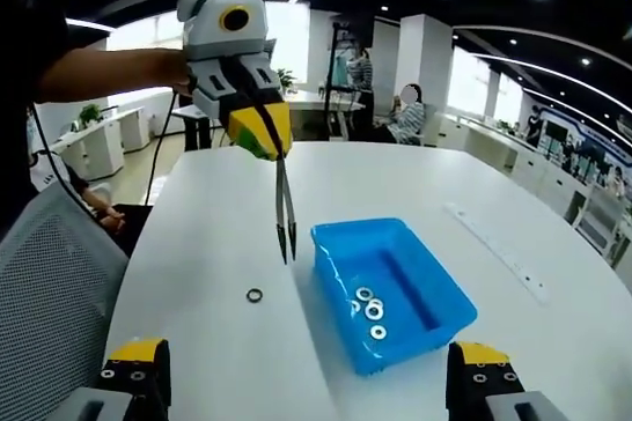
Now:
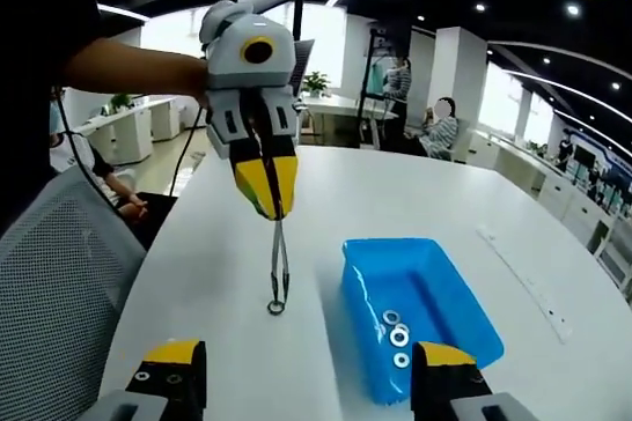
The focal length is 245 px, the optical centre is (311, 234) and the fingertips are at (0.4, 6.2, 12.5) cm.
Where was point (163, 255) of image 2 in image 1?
[144, 260]
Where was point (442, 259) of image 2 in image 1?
[409, 236]
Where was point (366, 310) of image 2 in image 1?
[339, 289]
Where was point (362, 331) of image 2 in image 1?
[337, 309]
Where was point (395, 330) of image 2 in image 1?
[369, 305]
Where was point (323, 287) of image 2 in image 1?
[297, 272]
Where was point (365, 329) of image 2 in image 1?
[339, 306]
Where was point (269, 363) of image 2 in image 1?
[252, 347]
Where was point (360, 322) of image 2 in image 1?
[335, 300]
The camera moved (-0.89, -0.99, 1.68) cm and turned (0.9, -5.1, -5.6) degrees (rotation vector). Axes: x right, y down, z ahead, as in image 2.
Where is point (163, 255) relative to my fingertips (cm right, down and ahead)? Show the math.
In image 1: (144, 260)
Lens distortion: too large to triangulate
Depth by eye ≈ 28.5 cm
Right of the camera ≈ -19.9 cm
Down from the camera ≈ 2.7 cm
From the fingertips = (right, down, depth) − fingertips = (-19.9, 2.7, 28.5) − (0.4, 6.2, 12.5) = (-20.3, -3.5, 16.0) cm
Between the fingers? no
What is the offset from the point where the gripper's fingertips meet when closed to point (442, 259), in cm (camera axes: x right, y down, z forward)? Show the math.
In image 1: (409, 236)
Lens distortion: too large to triangulate
Depth by eye ≈ 25.4 cm
Right of the camera ≈ 15.2 cm
Down from the camera ≈ 2.9 cm
From the fingertips = (right, down, depth) − fingertips = (15.2, 2.9, 25.4) − (0.4, 6.2, 12.5) = (14.8, -3.3, 12.9) cm
Between the fingers? no
